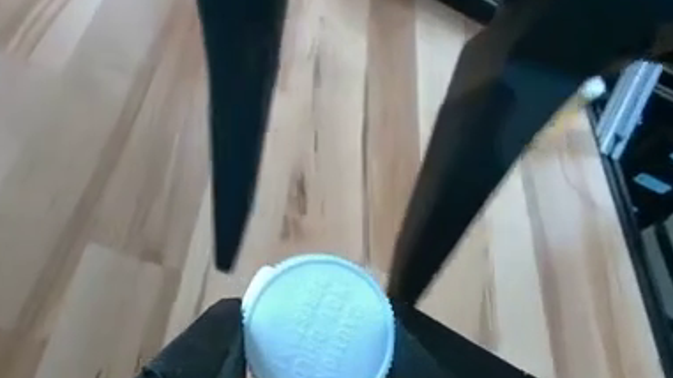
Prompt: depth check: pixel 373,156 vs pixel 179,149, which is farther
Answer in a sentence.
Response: From the camera's viewpoint, the farther of pixel 373,156 and pixel 179,149 is pixel 373,156.

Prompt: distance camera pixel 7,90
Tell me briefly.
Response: The depth at pixel 7,90 is 0.261 m.

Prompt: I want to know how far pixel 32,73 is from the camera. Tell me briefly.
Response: The z-distance from the camera to pixel 32,73 is 0.275 m.

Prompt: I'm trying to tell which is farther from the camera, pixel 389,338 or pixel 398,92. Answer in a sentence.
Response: Looking at pixel 389,338 and pixel 398,92, the one further back is pixel 398,92.

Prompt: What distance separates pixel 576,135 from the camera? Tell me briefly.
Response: The distance from the camera to pixel 576,135 is 0.511 m.

